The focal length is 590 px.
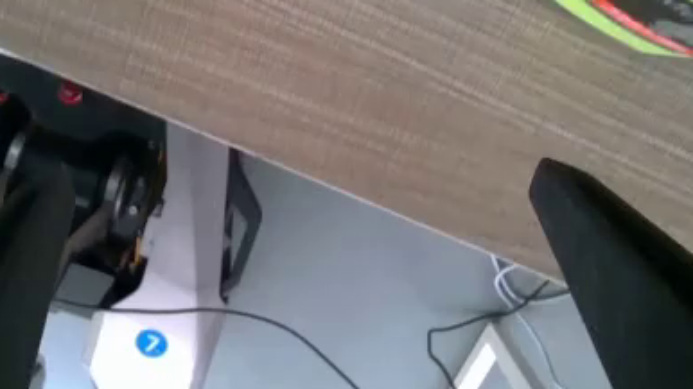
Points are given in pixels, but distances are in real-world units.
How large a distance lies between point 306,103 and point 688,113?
162 millimetres

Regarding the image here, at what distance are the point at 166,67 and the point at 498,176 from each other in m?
0.154

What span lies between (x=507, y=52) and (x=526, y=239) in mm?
84

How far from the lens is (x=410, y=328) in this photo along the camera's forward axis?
1.090 metres

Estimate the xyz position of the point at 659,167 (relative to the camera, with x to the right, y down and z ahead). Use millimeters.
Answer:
(134, -11, 279)

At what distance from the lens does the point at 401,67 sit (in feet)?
0.846

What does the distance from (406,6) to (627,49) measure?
3.68 inches

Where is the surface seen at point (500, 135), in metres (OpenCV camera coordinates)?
(0.065, -0.025, 0.269)

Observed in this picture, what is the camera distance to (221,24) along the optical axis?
24.6 cm

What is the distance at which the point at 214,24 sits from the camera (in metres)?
0.246

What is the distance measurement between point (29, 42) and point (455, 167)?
0.195 m

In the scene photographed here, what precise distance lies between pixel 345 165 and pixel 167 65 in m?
0.090

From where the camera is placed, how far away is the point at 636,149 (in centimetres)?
27.6

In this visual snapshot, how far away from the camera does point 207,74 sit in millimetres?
250

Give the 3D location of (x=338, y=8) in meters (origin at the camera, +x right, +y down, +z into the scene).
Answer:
(-0.004, -0.078, 0.250)

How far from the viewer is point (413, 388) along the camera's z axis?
1110mm

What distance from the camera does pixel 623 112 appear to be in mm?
271

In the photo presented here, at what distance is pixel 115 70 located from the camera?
9.67 inches
